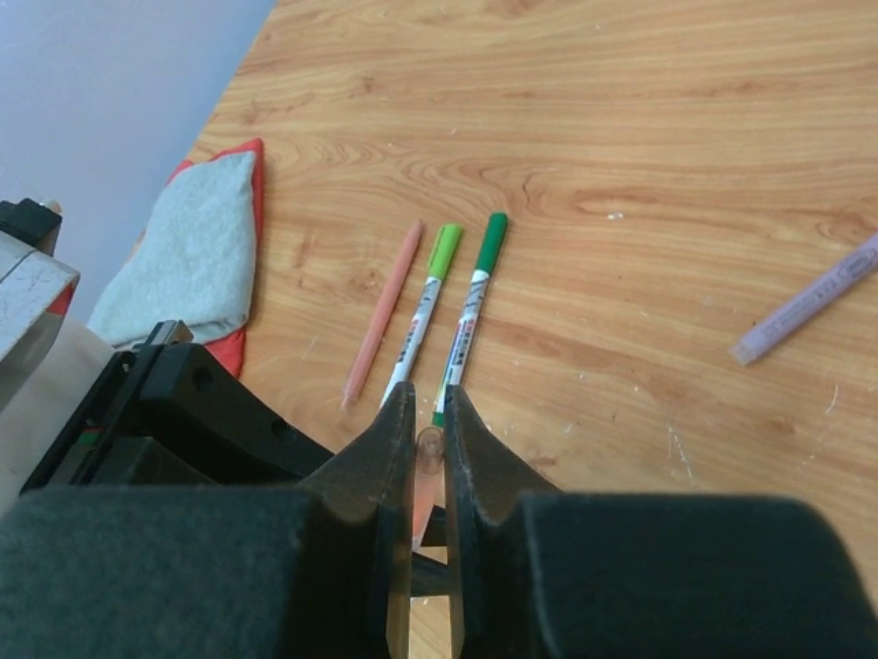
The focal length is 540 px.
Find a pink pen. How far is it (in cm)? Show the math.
Location: (391, 291)
Opposite edges: (346, 404), (419, 222)
Size in pixels = sqrt((419 - 346)^2 + (404 - 222)^2) = 196 px
Real size: about 13.9 cm
Distance from the camera = focal length * real size / size in pixels = 540 * 13.9 / 196 = 38.3 cm
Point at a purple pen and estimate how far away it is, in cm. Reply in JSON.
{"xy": [855, 267], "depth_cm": 22.6}
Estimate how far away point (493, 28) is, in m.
0.441
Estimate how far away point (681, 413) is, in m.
0.250
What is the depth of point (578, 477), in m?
0.264
